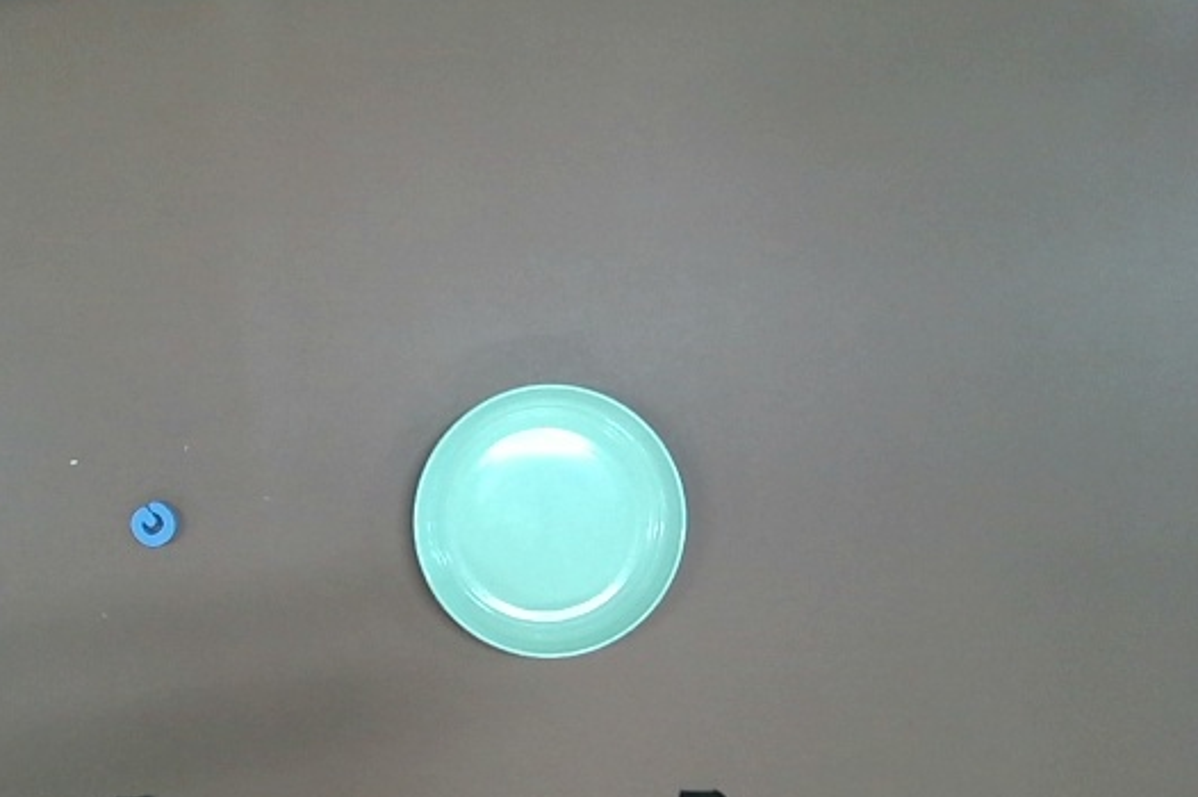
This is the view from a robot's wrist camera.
If I'm looking through this camera, how far away is the round mint-green plate? Tell me briefly.
65.7 centimetres or so.

how wide the round mint-green plate is? Tell me briefly.
Probably around 19.9 centimetres.

